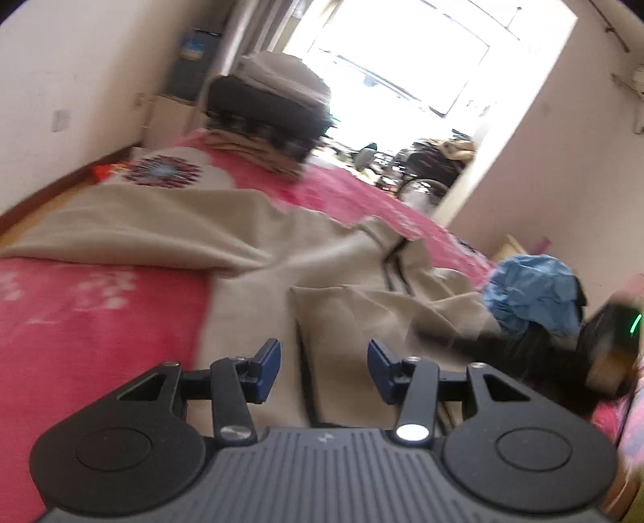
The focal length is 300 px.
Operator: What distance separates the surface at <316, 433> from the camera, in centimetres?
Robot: 6.1 centimetres
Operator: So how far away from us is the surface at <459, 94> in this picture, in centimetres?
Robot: 274.5 centimetres
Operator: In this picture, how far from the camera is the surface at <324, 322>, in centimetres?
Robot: 29.3 centimetres
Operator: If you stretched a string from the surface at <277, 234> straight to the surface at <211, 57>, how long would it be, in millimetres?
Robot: 1351 millimetres
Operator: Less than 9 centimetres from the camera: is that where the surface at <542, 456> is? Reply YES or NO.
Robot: YES
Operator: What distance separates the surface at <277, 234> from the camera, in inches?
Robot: 15.2 inches
